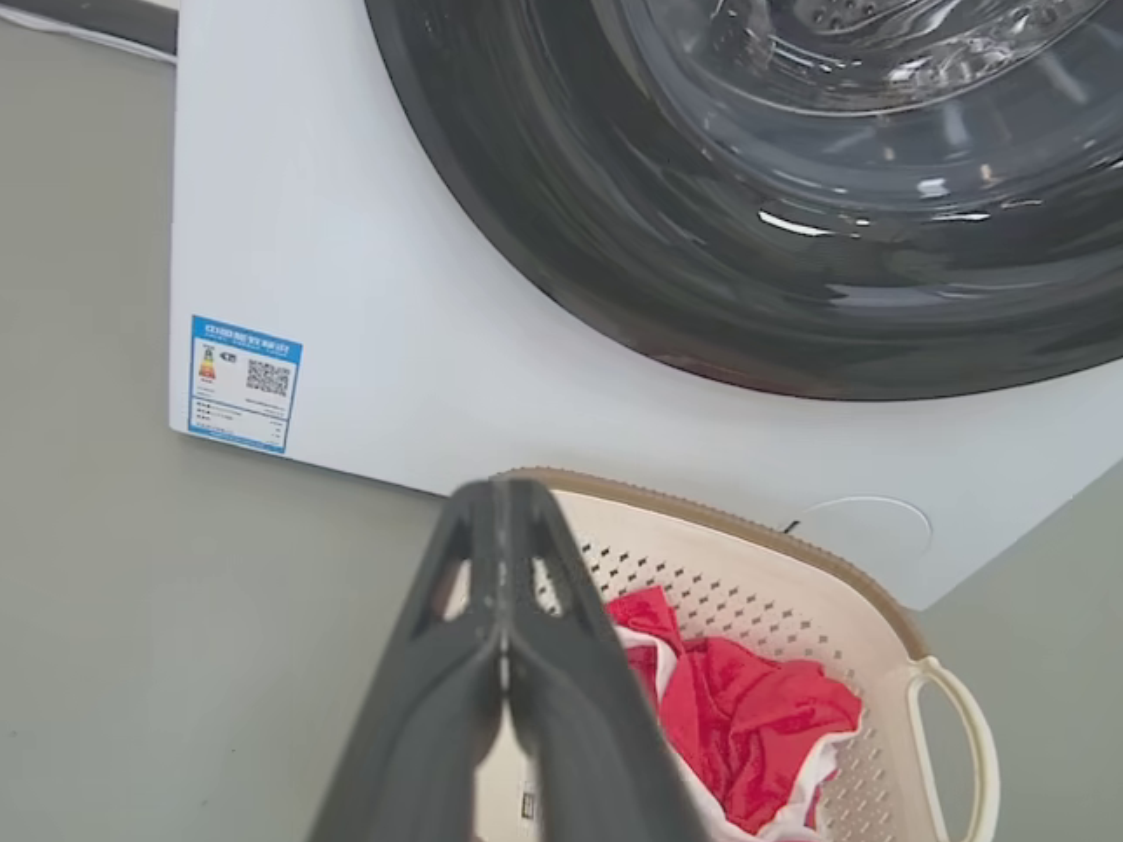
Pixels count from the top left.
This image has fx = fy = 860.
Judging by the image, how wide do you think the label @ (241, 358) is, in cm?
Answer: 7.2 centimetres
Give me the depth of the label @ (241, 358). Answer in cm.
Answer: 57.0 centimetres
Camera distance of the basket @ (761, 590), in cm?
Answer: 56.8 centimetres
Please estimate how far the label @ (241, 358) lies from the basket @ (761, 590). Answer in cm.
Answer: 37.5 centimetres
